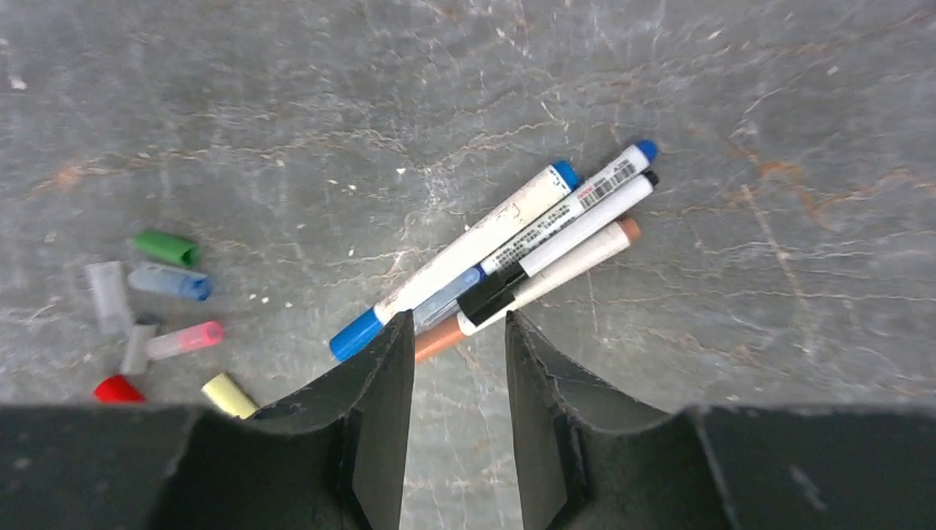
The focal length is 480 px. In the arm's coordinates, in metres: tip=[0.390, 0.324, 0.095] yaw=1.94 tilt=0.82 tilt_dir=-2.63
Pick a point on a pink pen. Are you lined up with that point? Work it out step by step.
Pink pen: at (203, 336)
Spot straight below the gripper: (485, 292)
Gap right in the picture ≈ -0.150 m
Gap up in the picture ≈ -0.028 m
Picture right, in the arm's axes = (cos(yaw), sin(yaw)) = (cos(1.94), sin(1.94)) = (-0.361, 0.933)
Picture up, in the arm's axes = (-sin(yaw), cos(yaw)) = (-0.933, -0.361)
Move = gap right × picture right + gap up × picture up = -0.150 × (-0.361, 0.933) + (-0.028) × (-0.933, -0.361) = (0.080, -0.130) m
Target = tip + move = (0.390, 0.324) + (0.080, -0.130) = (0.470, 0.194) m
Distance to move = √(0.080² + (-0.130)²) = 0.153 m
Lined up (within 0.02 m)? 0.153 ≥ 0.02, so no
